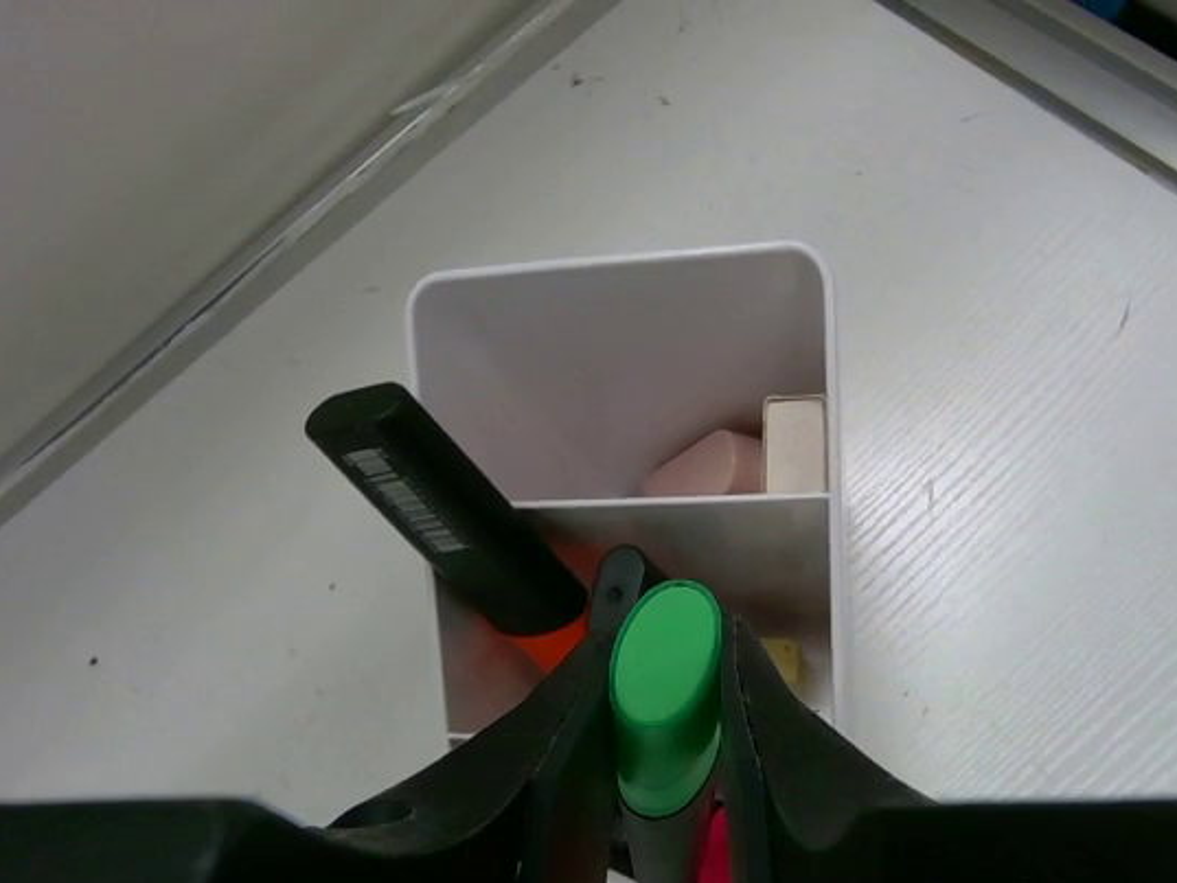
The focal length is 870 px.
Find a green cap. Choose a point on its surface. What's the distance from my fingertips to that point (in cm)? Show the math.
Where the fingertips would meet: at (670, 644), depth ≈ 14.9 cm
Green cap: at (665, 662), depth ≈ 12.8 cm
Forward = object depth − fingertip depth = 12.8 − 14.9 = -2.1 cm
Right of the fingertips ≈ 0.0 cm
Down from the fingertips ≈ 0.0 cm
Total distance = √(forward² + right² + down²) = √((-2.1)² + 0.0² + 0.0²) = 2.1 cm
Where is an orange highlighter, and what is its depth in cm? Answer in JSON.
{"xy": [373, 432], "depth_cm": 16.0}
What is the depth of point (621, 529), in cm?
20.2
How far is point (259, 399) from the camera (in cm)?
36.8
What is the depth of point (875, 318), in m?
0.320
